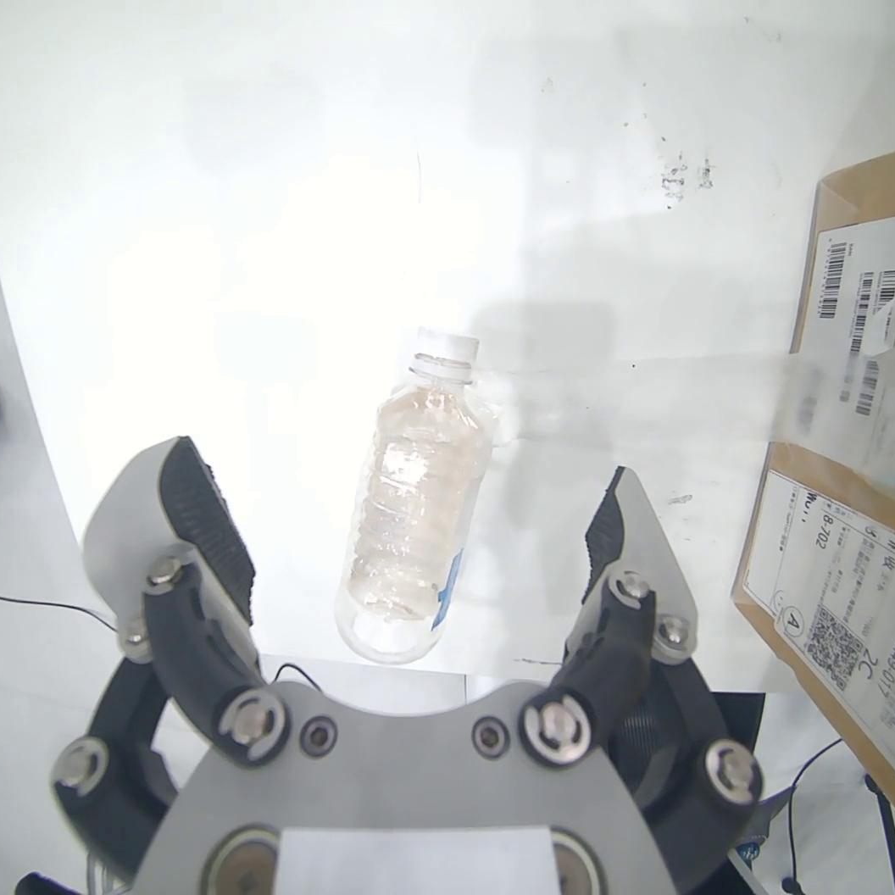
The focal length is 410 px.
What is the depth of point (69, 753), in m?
0.063
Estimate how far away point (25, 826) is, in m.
1.806
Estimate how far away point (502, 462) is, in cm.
24.2
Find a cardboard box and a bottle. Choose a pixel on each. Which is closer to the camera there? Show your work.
Cardboard box: at (832, 601), depth: about 17.2 cm
Bottle: at (399, 614), depth: about 21.5 cm
Depths: 17.2 < 21.5
Answer: cardboard box
